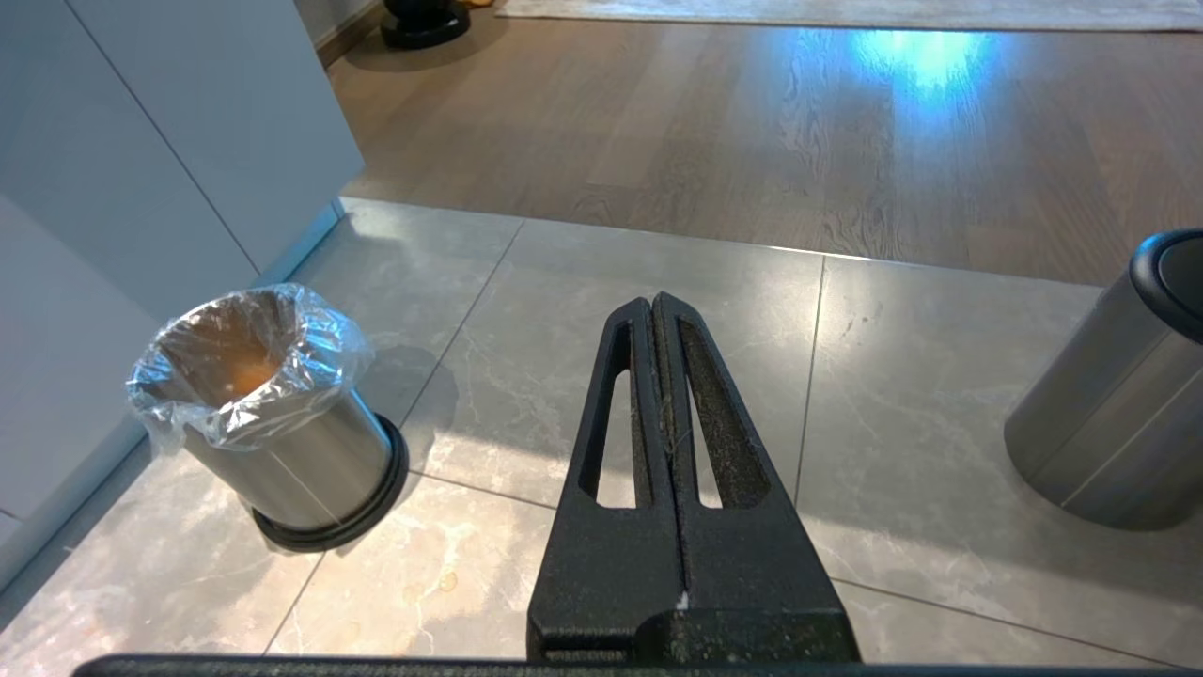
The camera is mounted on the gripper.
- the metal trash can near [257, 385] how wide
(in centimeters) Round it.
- 23 cm or so.
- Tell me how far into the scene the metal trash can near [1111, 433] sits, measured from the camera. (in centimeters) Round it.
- About 66 cm from the camera.
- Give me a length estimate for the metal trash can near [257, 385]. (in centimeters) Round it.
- Maybe 35 cm.
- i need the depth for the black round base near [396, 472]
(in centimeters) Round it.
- Looks like 86 cm.
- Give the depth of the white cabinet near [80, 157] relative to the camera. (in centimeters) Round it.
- It's about 75 cm away.
